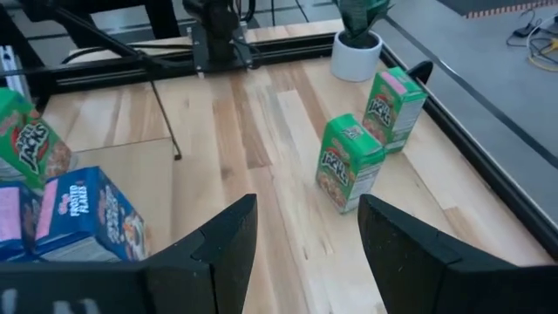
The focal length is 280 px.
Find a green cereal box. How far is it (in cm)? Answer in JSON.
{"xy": [351, 153], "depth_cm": 32.9}
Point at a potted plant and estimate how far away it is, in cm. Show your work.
Position in the image: (357, 44)
Opposite edges: (335, 38), (382, 42)
Apparent span = sqrt((382 - 335)**2 + (42 - 38)**2) = 47 px
True span ~ 9.8 cm
Distance from the camera = focal length * true span / apparent span = 280 * 9.8 / 47 = 58.4 cm
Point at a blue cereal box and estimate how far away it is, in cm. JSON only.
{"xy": [88, 209], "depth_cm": 17.2}
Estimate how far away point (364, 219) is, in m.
0.10
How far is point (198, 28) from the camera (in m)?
0.71
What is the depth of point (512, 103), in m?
2.03
